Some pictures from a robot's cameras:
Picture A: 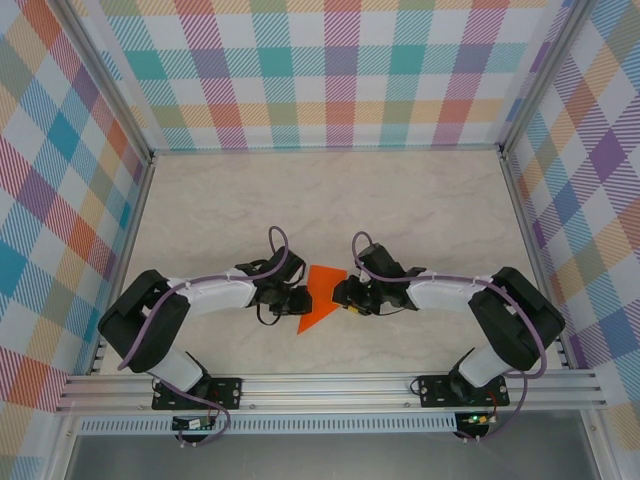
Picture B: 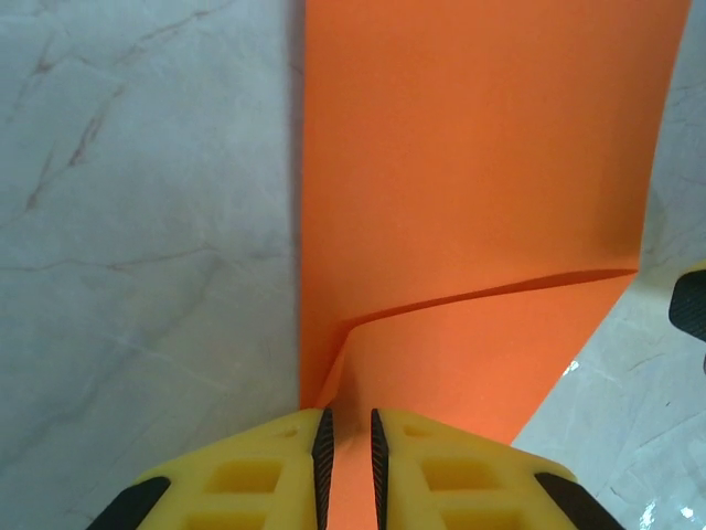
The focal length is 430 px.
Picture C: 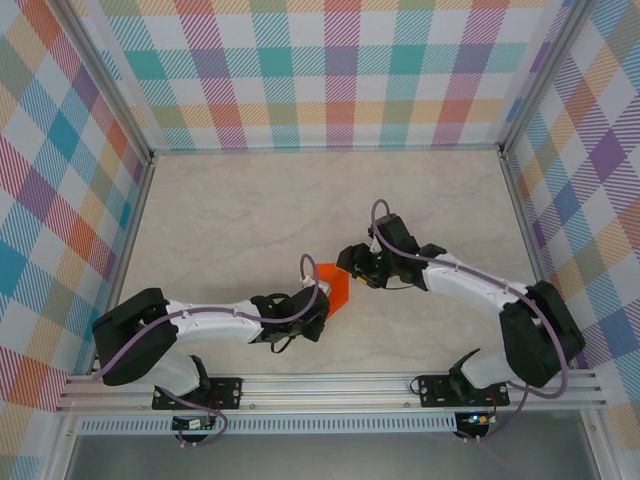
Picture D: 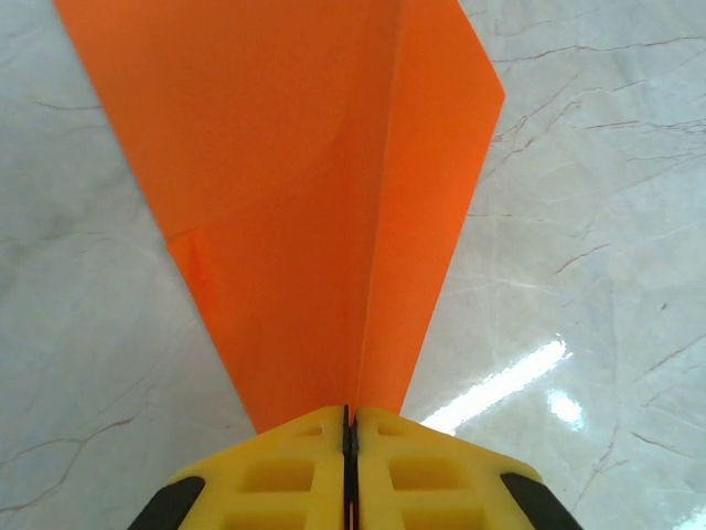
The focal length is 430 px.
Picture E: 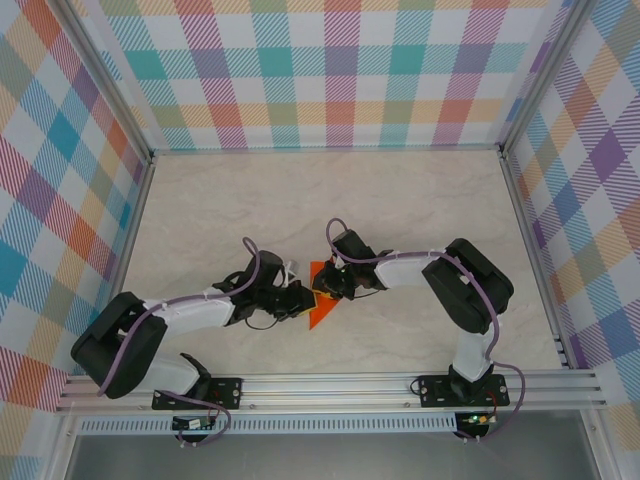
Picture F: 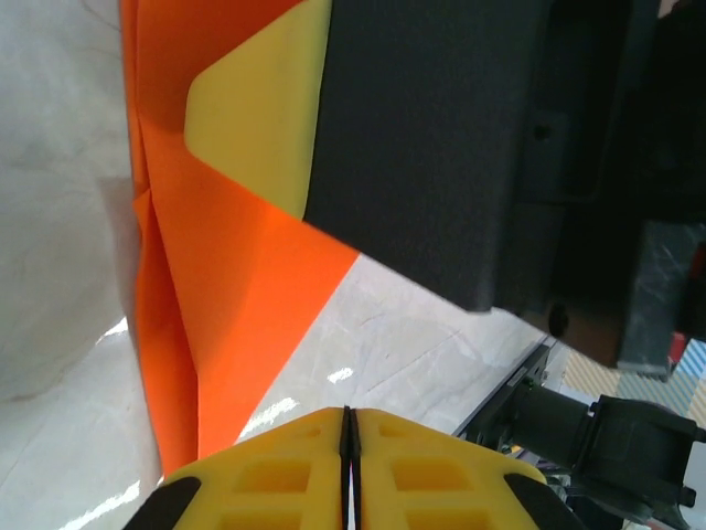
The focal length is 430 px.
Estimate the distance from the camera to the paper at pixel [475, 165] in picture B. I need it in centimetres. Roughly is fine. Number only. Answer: 9
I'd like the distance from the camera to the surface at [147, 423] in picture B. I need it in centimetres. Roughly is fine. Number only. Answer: 8
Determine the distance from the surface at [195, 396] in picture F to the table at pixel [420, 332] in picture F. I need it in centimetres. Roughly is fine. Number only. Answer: 14
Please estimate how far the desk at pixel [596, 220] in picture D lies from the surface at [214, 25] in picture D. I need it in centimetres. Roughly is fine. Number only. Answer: 12
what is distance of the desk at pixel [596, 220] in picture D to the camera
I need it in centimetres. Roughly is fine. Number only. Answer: 12
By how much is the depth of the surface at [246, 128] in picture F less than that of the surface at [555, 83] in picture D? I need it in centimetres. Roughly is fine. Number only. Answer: 5
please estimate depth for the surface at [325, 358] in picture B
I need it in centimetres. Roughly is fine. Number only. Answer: 9
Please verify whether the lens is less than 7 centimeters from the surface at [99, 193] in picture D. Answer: no
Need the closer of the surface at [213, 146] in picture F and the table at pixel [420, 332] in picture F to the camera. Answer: surface at [213, 146] in picture F
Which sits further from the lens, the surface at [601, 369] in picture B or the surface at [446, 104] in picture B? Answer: surface at [601, 369] in picture B
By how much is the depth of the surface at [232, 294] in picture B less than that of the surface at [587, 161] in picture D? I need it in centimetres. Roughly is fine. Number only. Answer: 5
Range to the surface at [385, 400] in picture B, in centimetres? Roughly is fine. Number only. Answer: 10
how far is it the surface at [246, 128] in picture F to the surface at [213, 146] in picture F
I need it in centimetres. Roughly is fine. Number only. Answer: 1
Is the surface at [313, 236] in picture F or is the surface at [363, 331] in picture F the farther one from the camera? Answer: surface at [363, 331] in picture F
